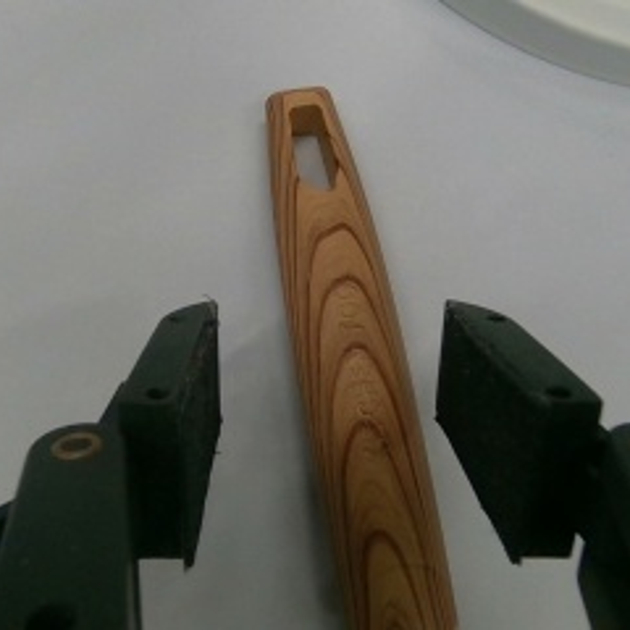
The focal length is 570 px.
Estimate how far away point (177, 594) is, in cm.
11.5
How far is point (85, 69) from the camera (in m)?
0.142
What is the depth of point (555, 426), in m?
0.068
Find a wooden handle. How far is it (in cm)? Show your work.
Location: (350, 353)
Edges: (300, 374), (402, 353)
Apparent size = √((402 − 300)² + (374 − 353)²) = 104 px
Physical size ≈ 2.1 cm
Distance = focal length × physical size / apparent size = 570 × 2.1 / 104 = 11.5 cm
